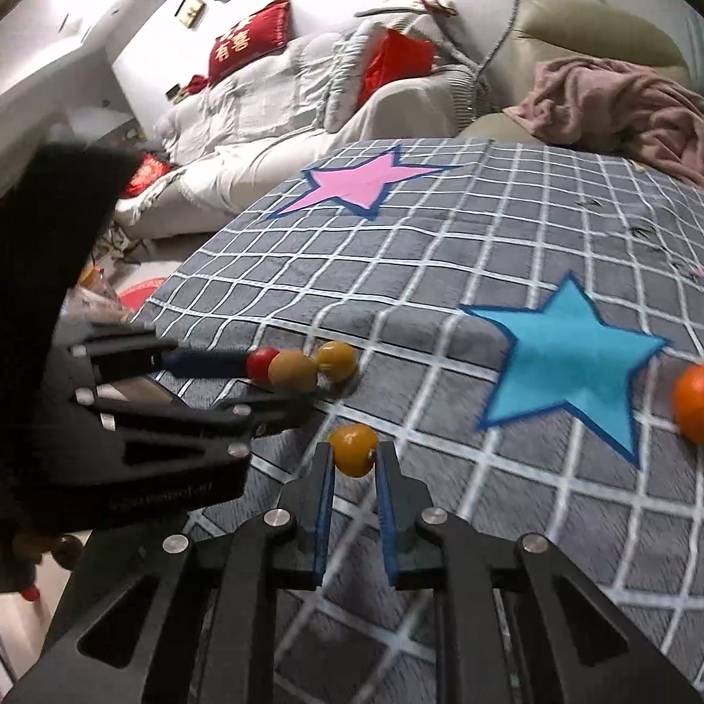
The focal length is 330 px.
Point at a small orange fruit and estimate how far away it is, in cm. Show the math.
Pixel: (353, 443)
Opposite edges: (351, 424), (357, 477)
Size in the image = sqrt((357 - 351)**2 + (477 - 424)**2) = 53 px
True size ~ 2.0 cm
Depth = focal length * true size / size in the image = 330 * 2.0 / 53 = 12.5 cm
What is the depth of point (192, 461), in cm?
8.6
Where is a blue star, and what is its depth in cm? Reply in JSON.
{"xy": [569, 360], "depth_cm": 14.3}
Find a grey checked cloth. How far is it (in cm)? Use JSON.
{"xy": [593, 213], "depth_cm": 21.7}
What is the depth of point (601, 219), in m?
0.210
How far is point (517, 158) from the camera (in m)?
0.315
